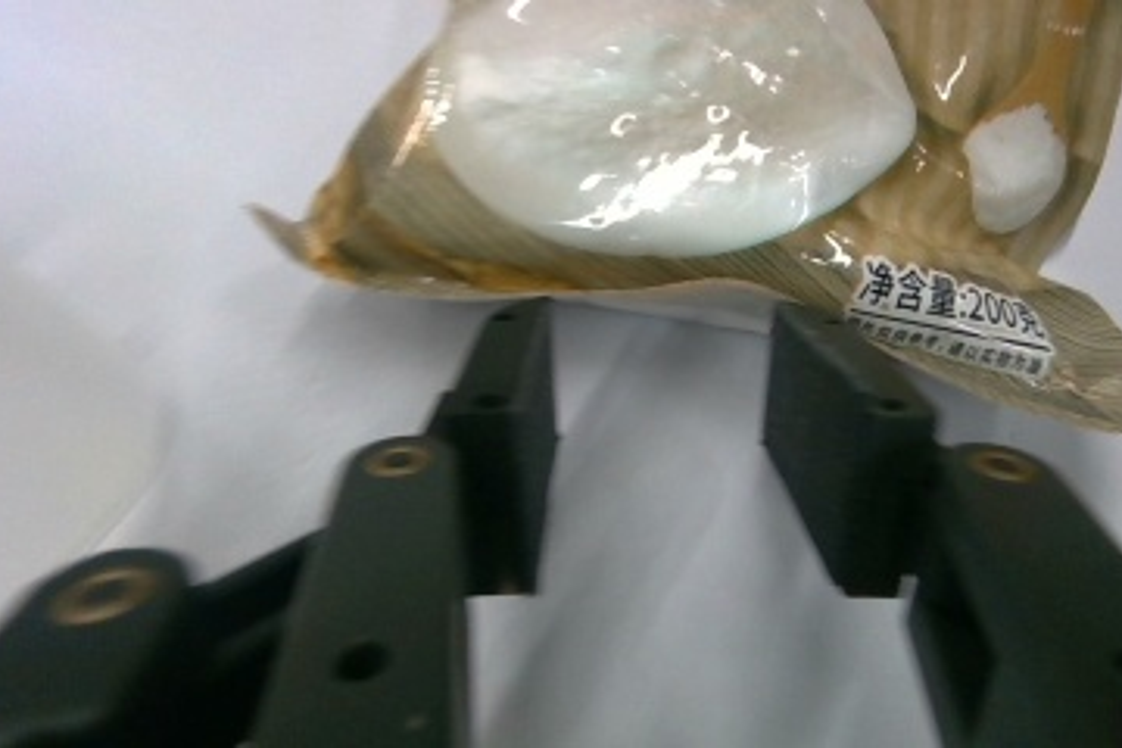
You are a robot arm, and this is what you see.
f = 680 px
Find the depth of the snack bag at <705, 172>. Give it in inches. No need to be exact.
4
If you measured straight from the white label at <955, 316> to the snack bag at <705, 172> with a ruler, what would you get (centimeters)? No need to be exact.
5
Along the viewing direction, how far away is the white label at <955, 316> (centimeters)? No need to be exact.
10
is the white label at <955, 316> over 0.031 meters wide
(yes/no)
no
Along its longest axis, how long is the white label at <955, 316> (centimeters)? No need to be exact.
3
